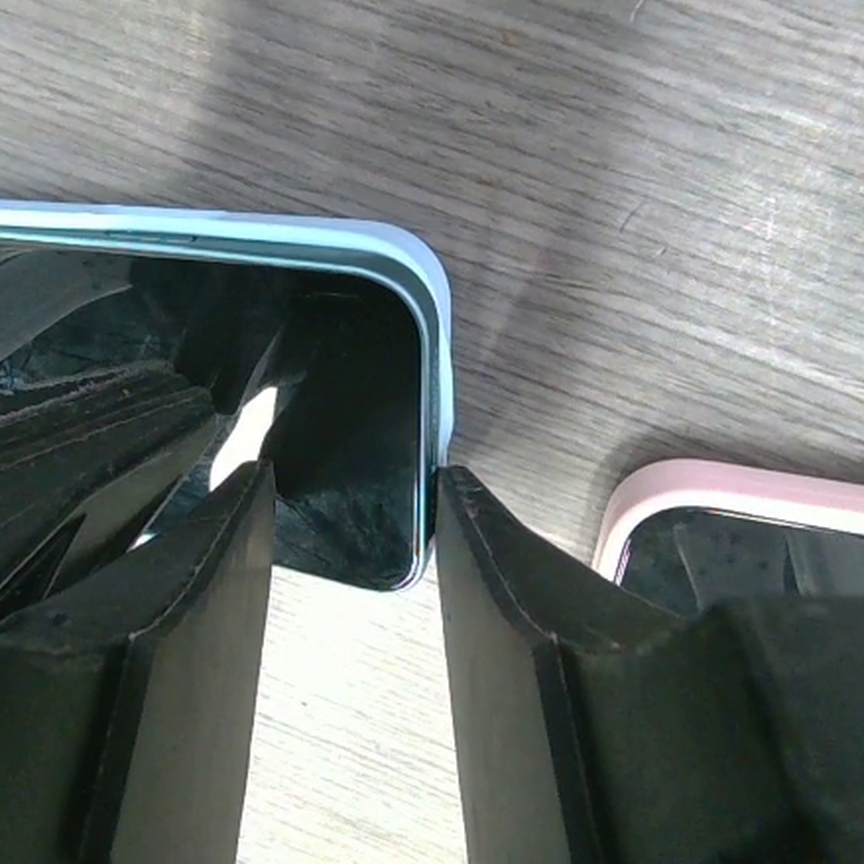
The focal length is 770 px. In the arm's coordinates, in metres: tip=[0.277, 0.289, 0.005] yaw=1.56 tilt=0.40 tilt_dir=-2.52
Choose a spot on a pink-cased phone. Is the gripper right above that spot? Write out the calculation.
Pink-cased phone: at (725, 489)
Spot straight below the gripper: (352, 483)
Error right in the image ~ 0.064 m
Error up in the image ~ 0.015 m
Image right, in the arm's axes = (cos(yaw), sin(yaw)) = (cos(1.56), sin(1.56)) = (0.011, 1.000)
Image up, in the arm's axes = (-sin(yaw), cos(yaw)) = (-1.000, 0.011)
Move = error right * image right + error up * image up = 0.064 * (0.011, 1.000) + 0.015 * (-1.000, 0.011) = (-0.014, 0.064) m
Target = tip + move = (0.277, 0.289) + (-0.014, 0.064) = (0.263, 0.353) m
Distance to move = sqrt((-0.014)**2 + 0.064**2) = 0.066 m
Lined up (within 0.02 m)? 0.066 >= 0.02, so no
